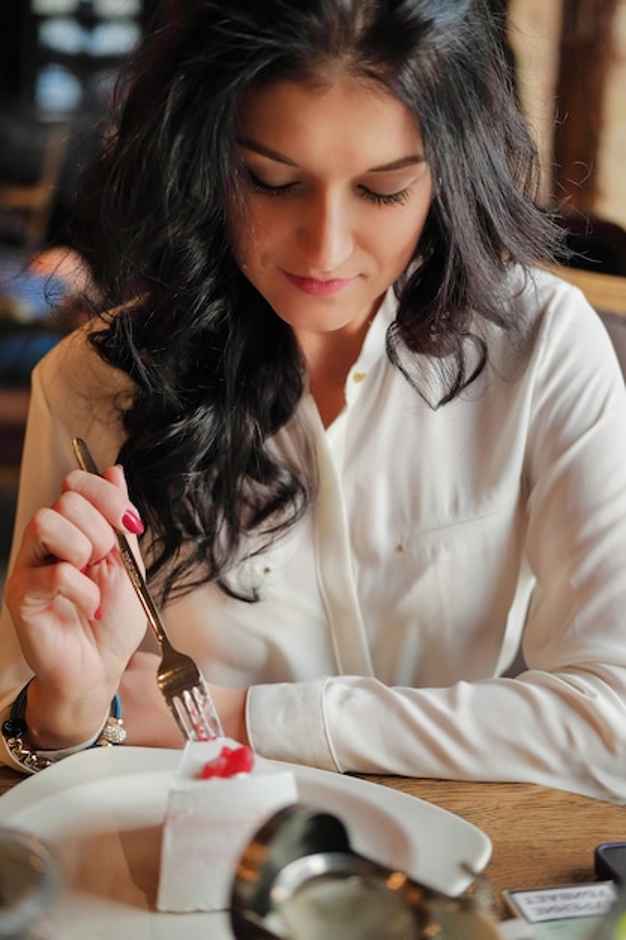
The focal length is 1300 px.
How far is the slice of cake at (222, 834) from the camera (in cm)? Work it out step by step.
Opposite edges: (232, 740), (176, 913)
Real size ≈ 11.7 cm
Size in pixels = sqrt((232 - 176)^2 + (913 - 740)^2) = 182 px
Distance = focal length * real size / size in pixels = 1300 * 11.7 / 182 = 83.6 cm
